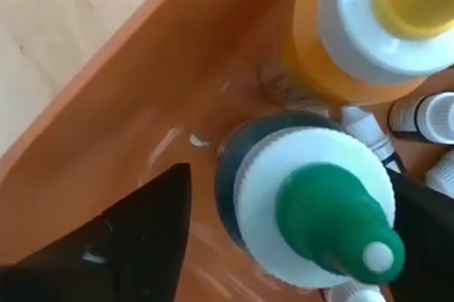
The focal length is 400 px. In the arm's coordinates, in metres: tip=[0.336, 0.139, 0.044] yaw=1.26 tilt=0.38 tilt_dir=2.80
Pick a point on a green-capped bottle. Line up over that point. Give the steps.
Green-capped bottle: pixel (317, 211)
Where the gripper would land: (286, 185)
Offset right in the picture: about -0.002 m
Offset up in the picture: about 0.005 m (as if seen from straight overhead; perspective puts the point's pixel below the landing spot)
Picture right, in the arm's axes = (cos(yaw), sin(yaw)) = (cos(1.26), sin(1.26)) = (0.306, 0.952)
Picture up, in the arm's axes = (-sin(yaw), cos(yaw)) = (-0.952, 0.306)
Move = offset right * picture right + offset up * picture up = -0.002 * (0.306, 0.952) + 0.005 * (-0.952, 0.306) = (-0.005, 0.000) m
New position = tip + move = (0.336, 0.139) + (-0.005, 0.000) = (0.331, 0.139) m
Length of the move = sqrt((-0.005)^2 + 0.000^2) = 0.005 m
Lined up before moving (within 0.02 m)? 0.005 < 0.02, so yes
